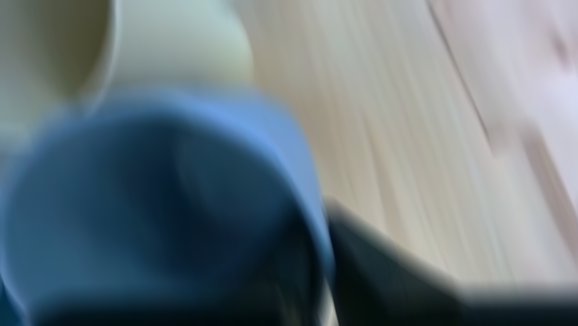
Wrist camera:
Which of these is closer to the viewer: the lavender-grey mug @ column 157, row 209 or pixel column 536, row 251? The lavender-grey mug @ column 157, row 209 is closest.
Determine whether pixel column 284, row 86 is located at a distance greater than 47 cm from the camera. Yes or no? no
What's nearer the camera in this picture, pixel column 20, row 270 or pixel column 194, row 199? Pixel column 20, row 270 is closest.
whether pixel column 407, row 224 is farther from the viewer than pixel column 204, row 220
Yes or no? yes
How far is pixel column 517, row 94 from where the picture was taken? Close to 31.2 cm.
